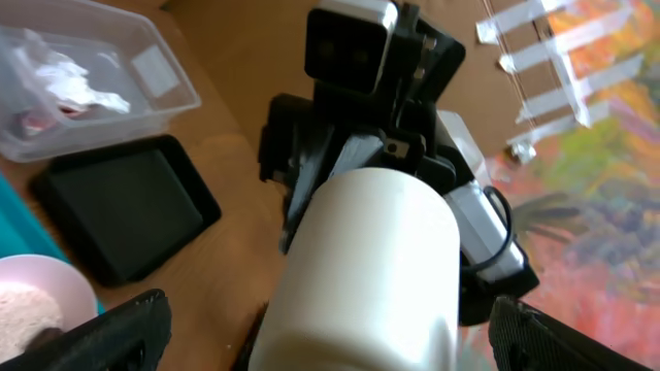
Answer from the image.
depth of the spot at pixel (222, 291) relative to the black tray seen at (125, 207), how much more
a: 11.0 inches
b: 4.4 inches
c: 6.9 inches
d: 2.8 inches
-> b
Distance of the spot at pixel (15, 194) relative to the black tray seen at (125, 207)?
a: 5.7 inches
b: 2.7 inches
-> a
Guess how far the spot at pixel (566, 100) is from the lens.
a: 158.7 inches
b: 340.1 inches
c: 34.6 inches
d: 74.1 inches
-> c
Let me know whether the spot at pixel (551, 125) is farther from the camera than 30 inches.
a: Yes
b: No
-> a
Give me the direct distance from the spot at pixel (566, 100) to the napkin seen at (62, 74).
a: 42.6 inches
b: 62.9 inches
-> a
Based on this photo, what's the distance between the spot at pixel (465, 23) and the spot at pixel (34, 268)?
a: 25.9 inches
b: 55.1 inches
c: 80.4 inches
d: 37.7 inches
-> d
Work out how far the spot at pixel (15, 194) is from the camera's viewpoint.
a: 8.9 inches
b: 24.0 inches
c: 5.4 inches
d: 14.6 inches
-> d
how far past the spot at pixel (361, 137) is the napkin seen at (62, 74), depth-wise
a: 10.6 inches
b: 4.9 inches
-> a
